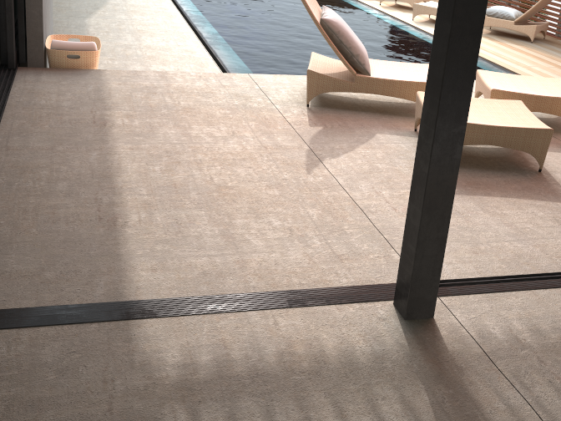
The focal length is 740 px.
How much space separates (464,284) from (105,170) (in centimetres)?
204

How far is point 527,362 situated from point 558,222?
1483 millimetres

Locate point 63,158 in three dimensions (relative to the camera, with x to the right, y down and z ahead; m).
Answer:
(-1.21, -0.30, 4.21)

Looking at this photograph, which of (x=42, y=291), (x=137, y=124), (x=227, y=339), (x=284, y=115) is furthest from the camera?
(x=284, y=115)

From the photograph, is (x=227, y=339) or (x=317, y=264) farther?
(x=317, y=264)

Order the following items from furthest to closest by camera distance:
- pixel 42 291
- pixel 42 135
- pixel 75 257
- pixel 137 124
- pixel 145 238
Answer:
pixel 137 124, pixel 42 135, pixel 145 238, pixel 75 257, pixel 42 291

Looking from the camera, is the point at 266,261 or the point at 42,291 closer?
the point at 42,291

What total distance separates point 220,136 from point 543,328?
101 inches

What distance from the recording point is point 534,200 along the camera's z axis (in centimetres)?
419

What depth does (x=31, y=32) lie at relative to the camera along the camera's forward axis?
19.3 feet

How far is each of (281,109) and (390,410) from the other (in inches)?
136

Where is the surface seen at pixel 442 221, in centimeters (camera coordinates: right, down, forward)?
(60, 4, 271)

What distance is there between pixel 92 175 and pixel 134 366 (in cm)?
175

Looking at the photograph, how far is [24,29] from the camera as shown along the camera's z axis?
5.89 m

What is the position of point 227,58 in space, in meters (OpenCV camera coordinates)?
(-0.60, -1.72, 8.34)

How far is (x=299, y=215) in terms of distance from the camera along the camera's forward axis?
3.74m

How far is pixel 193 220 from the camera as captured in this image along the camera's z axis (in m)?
3.59

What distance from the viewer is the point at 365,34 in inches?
420

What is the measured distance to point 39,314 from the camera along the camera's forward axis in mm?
2715

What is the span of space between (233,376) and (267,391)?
0.13 metres

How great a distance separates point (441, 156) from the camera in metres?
2.60

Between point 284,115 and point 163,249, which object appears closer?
point 163,249

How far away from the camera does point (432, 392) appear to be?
2.46m
